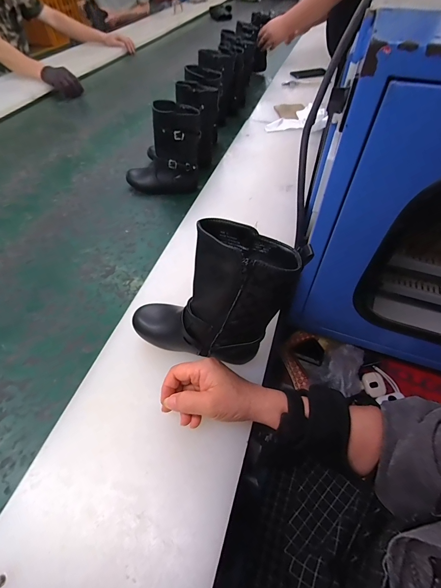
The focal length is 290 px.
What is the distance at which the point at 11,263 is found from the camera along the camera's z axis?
0.609 meters

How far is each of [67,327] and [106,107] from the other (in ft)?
3.360

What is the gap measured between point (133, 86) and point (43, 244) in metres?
0.983

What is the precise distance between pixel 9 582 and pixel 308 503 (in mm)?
375

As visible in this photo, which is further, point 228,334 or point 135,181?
point 135,181

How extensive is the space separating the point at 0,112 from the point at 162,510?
4.436ft

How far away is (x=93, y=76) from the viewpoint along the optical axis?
1.346 metres

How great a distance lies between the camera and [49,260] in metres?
0.611

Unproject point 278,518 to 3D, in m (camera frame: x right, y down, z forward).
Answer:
(0.091, 0.356, 0.463)

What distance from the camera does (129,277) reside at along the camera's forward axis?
0.595 meters

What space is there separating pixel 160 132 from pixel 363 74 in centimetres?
47.5

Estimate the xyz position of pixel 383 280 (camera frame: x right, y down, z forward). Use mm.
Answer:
(370, -32, 662)

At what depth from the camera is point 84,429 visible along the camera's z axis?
37.3 centimetres

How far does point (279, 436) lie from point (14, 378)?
0.413 metres

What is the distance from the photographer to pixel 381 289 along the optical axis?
0.682 meters

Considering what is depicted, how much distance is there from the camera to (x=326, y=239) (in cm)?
48.0

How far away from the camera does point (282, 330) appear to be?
0.740m

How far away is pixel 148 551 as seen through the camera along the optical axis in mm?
302

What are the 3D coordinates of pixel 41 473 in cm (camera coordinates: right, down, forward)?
(-21.0, 21.1, 34.3)

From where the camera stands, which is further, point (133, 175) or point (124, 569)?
point (133, 175)

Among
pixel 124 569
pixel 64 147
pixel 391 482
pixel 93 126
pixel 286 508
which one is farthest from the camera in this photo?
pixel 93 126

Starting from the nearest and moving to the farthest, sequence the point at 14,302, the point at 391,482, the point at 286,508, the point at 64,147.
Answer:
the point at 391,482 → the point at 286,508 → the point at 14,302 → the point at 64,147
